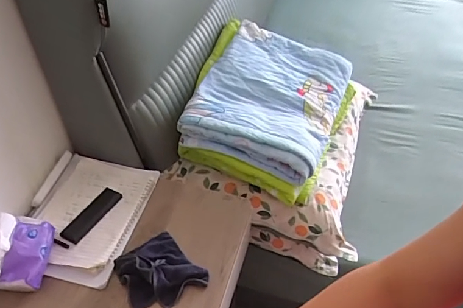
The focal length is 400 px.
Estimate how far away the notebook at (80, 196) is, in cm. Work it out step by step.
Edges: (120, 164), (55, 265)
Physical size ≈ 24.7 cm
Size in the image = sqrt((120 - 55)^2 + (265 - 164)^2) = 120 px
Depth = focal length * physical size / size in the image = 400 * 24.7 / 120 = 82.3 cm
